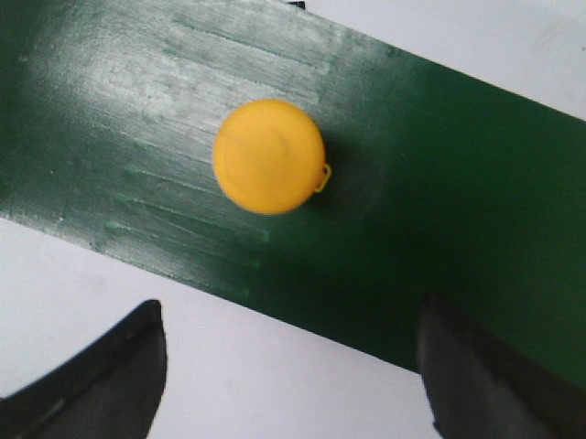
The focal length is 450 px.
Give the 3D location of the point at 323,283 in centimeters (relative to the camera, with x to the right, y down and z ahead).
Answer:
(1.7, 3.8, 22.9)

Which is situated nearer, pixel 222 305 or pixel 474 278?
pixel 474 278

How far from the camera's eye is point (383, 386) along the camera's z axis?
310 millimetres

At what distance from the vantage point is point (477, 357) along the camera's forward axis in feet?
0.276

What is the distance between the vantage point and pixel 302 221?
224mm

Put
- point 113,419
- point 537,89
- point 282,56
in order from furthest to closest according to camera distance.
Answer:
point 537,89 → point 282,56 → point 113,419

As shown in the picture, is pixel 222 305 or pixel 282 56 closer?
pixel 282 56

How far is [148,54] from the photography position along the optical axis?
0.214m

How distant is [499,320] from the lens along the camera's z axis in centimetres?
23.0

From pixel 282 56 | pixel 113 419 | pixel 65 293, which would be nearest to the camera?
pixel 113 419

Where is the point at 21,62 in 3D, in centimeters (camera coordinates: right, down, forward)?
(-12.7, -6.9, 21.6)

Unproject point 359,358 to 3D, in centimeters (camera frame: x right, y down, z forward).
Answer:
(4.7, 10.2, 30.7)

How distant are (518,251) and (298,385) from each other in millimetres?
170

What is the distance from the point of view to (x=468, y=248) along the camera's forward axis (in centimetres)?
22.5

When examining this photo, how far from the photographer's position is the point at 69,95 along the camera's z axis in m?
0.217

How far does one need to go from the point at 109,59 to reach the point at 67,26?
25 mm

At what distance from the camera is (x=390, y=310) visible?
230 millimetres

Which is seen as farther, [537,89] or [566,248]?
[537,89]

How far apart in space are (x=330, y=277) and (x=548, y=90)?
17.6 cm

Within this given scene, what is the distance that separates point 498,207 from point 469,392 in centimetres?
15.4

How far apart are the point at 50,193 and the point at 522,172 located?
230 millimetres

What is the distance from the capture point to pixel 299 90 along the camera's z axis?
215 millimetres

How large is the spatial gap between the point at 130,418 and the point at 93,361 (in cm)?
1.6
